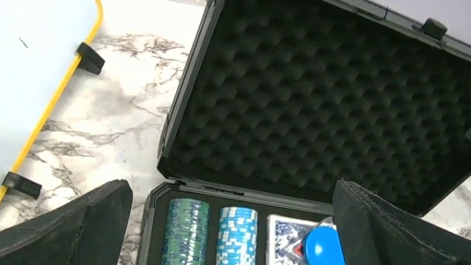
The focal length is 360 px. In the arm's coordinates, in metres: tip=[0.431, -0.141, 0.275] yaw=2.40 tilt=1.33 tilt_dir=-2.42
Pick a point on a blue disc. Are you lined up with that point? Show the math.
Blue disc: pixel (323, 250)
Going straight down, the gripper lands at: (146, 255)
Error right in the image ≈ 0.171 m
Error up in the image ≈ 0.012 m
Image right, in the arm's axes = (cos(yaw), sin(yaw)) = (cos(2.40), sin(2.40)) = (-0.737, 0.675)
Image up, in the arm's axes = (-sin(yaw), cos(yaw)) = (-0.675, -0.737)
Move = error right × image right + error up × image up = 0.171 × (-0.737, 0.675) + 0.012 × (-0.675, -0.737) = (-0.134, 0.107) m
Target = tip + move = (0.431, -0.141) + (-0.134, 0.107) = (0.297, -0.034) m
Length of the move = √((-0.134)² + 0.107²) = 0.171 m
Lined up (within 0.02 m)? 0.171 ≥ 0.02, so no
